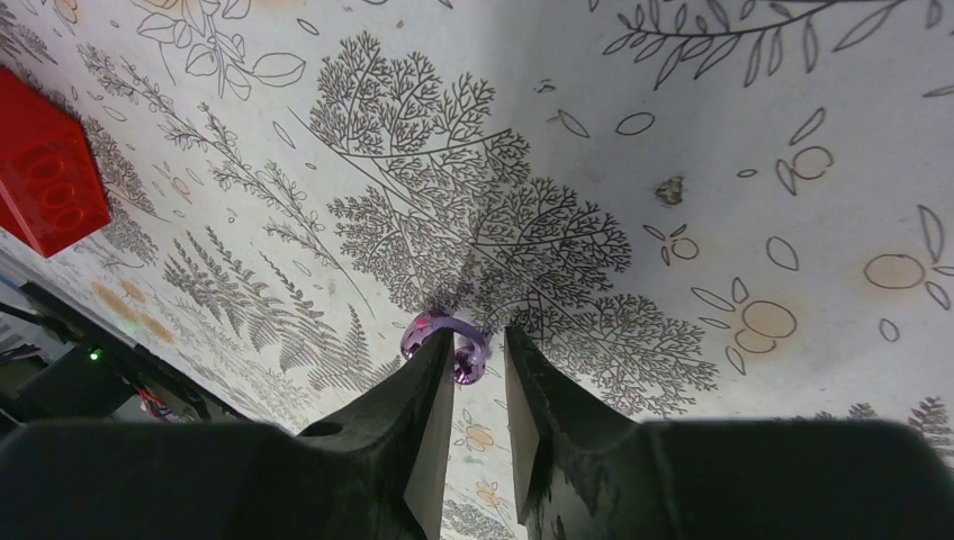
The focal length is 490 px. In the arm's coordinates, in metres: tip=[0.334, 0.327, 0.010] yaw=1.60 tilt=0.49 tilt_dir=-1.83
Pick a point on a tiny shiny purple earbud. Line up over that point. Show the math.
Tiny shiny purple earbud: pixel (471, 349)
Spot straight below the gripper: (487, 323)
Offset right in the image ≈ -0.003 m
Offset up in the image ≈ -0.010 m
Image right, in the arm's axes = (cos(yaw), sin(yaw)) = (cos(1.60), sin(1.60)) = (-0.029, 1.000)
Image up, in the arm's axes = (-sin(yaw), cos(yaw)) = (-1.000, -0.029)
Move = offset right × image right + offset up × image up = -0.003 × (-0.029, 1.000) + (-0.010) × (-1.000, -0.029) = (0.010, -0.003) m
New position = tip + move = (0.334, 0.327) + (0.010, -0.003) = (0.344, 0.324) m
Length of the move = √(0.010² + (-0.003)²) = 0.010 m
Lined up before the move (within 0.02 m)? 0.010 < 0.02, so yes
